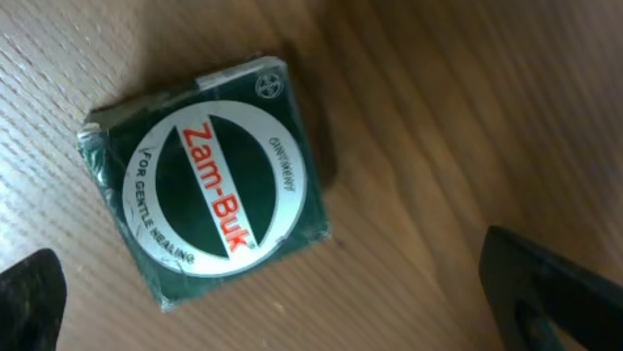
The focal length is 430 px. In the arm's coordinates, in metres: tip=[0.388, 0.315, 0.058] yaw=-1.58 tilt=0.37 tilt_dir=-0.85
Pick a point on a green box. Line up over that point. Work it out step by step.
Green box: at (198, 156)
Spot straight below the gripper: (228, 218)
Error right in the picture ≈ -0.008 m
Error up in the picture ≈ 0.020 m
Picture right, in the arm's axes = (cos(yaw), sin(yaw)) = (cos(-1.58), sin(-1.58)) = (-0.009, -1.000)
Picture up, in the arm's axes = (-sin(yaw), cos(yaw)) = (1.000, -0.009)
Move = error right * picture right + error up * picture up = -0.008 * (-0.009, -1.000) + 0.020 * (1.000, -0.009) = (0.020, 0.008) m
New position = tip + move = (0.388, 0.315) + (0.020, 0.008) = (0.408, 0.323) m
Distance to move = sqrt(0.020^2 + 0.008^2) = 0.022 m
Already lined up (within 0.02 m)? 0.022 >= 0.02, so no
